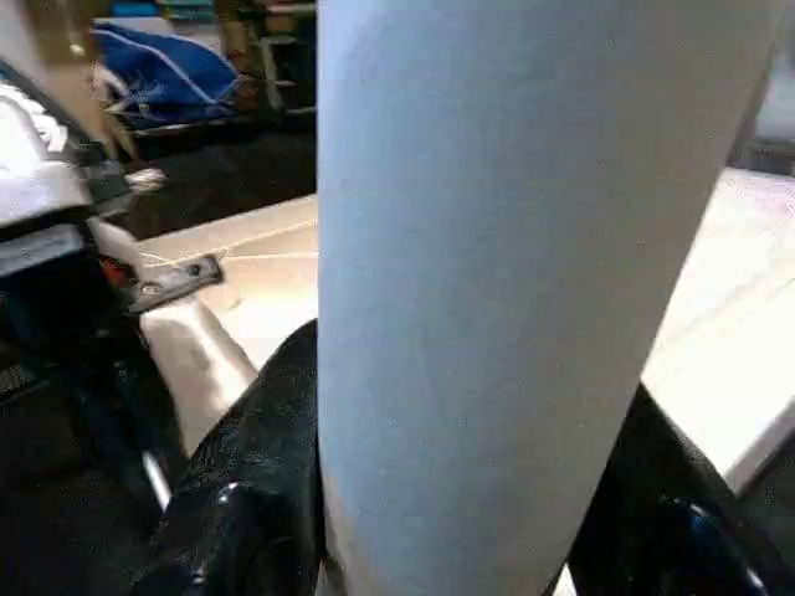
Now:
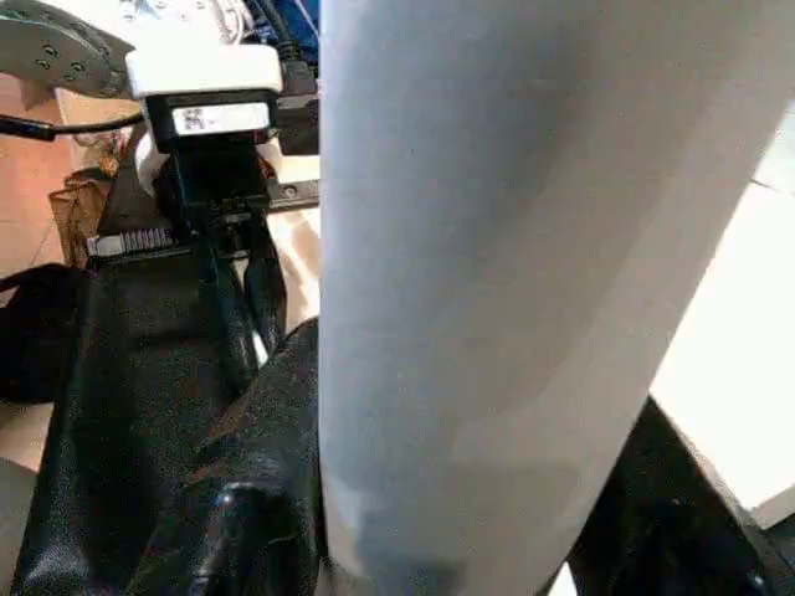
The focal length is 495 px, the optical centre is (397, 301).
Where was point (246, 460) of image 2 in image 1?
on the gripper
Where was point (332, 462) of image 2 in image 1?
moved
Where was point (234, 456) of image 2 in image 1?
on the gripper
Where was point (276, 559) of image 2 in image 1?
on the gripper
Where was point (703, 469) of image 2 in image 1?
on the gripper
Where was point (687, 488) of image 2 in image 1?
on the gripper
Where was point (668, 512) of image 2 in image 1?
on the gripper
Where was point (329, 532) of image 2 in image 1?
moved
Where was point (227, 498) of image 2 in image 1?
on the gripper
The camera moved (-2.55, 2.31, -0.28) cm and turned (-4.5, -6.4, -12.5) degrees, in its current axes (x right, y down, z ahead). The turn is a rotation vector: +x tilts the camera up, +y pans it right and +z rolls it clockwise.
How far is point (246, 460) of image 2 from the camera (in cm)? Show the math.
Match in image 1: it moves with the camera, so can't triangulate
Estimated depth: about 6.1 cm
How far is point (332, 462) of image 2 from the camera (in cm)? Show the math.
Match in image 1: it moved, so can't triangulate
Estimated depth: about 6.8 cm
